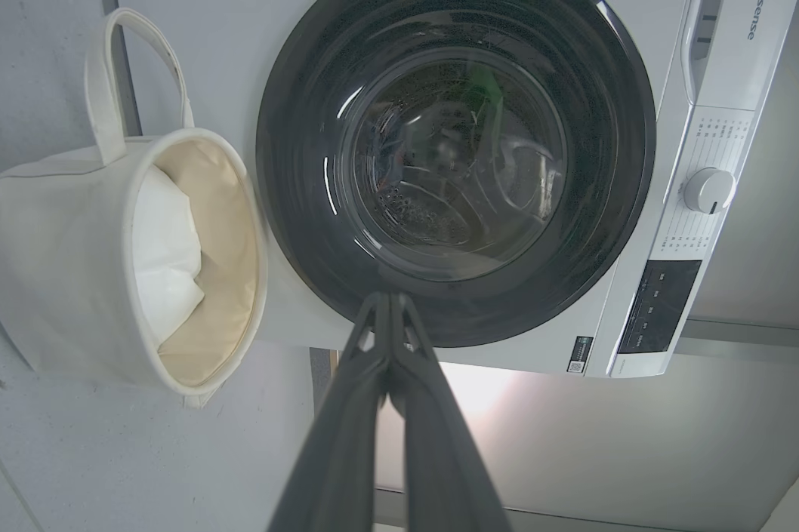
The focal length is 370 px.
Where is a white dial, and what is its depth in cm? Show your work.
Location: (707, 189)
Endpoints: (685, 183), (731, 197)
Span in pixels = √((731 - 685)² + (197 - 183)²) = 48 px
True span ≈ 5.5 cm
Distance from the camera = focal length × true span / span in pixels = 370 × 5.5 / 48 = 42.4 cm
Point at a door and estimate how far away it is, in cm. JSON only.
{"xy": [453, 166], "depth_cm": 50.8}
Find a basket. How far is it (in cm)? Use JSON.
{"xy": [53, 256], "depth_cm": 31.9}
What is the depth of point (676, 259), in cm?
48.8
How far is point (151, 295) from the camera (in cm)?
49.4
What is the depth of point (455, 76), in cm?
46.3
